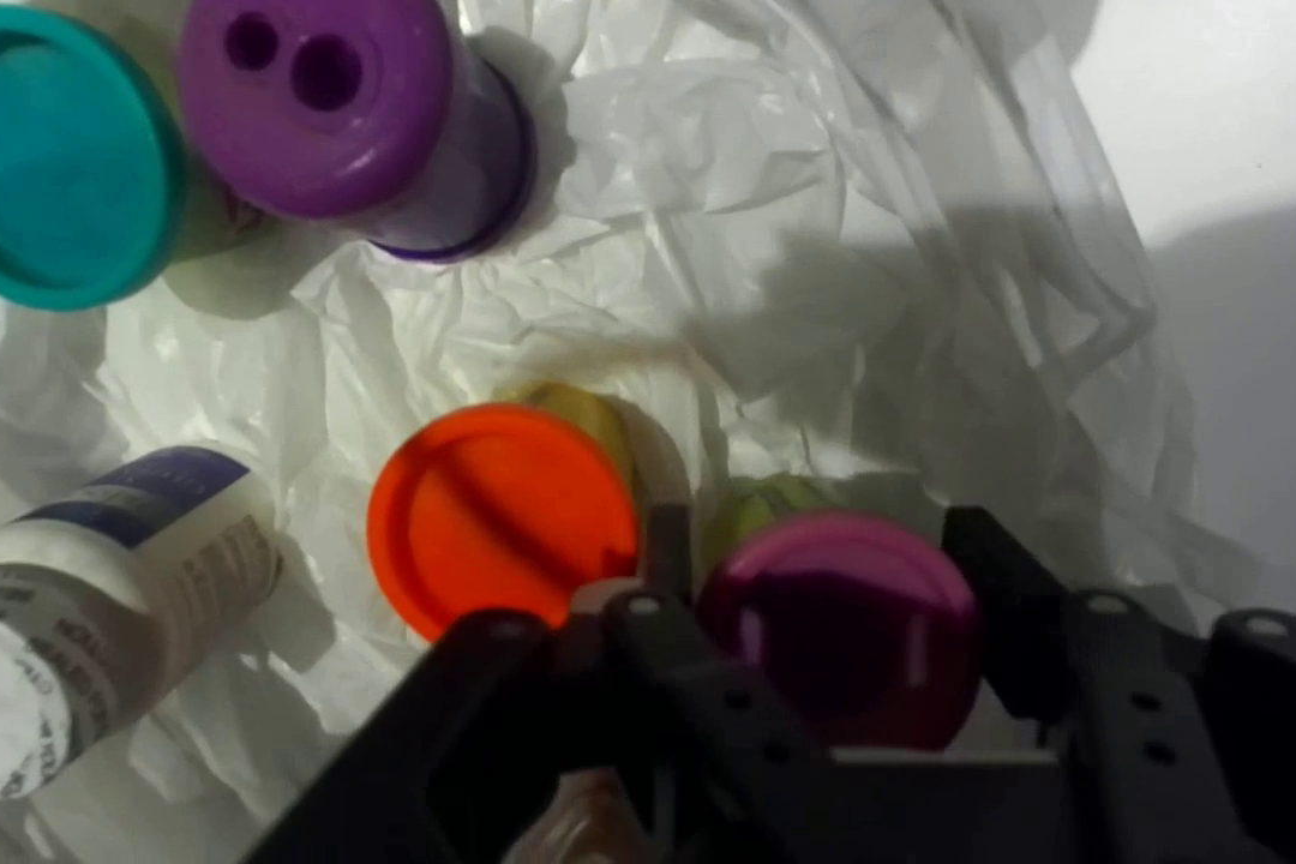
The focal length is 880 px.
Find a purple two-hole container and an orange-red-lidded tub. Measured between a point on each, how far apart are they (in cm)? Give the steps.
Purple two-hole container: at (321, 96), depth ≈ 13.7 cm
Orange-red-lidded tub: at (501, 517), depth ≈ 16.5 cm
Gap across the image ≈ 7.2 cm
Depth gap = 16.5 - 13.7 = 2.8 cm
Distance = √(gap across the image² + depth gap²) = √(7.2² + 2.8²) = 7.7 cm
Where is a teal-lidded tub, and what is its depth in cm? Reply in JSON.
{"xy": [58, 169], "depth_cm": 15.6}
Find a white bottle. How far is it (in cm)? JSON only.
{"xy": [10, 672], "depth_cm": 14.9}
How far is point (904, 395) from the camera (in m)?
0.190
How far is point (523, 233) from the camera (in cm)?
19.1
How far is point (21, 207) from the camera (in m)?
0.159
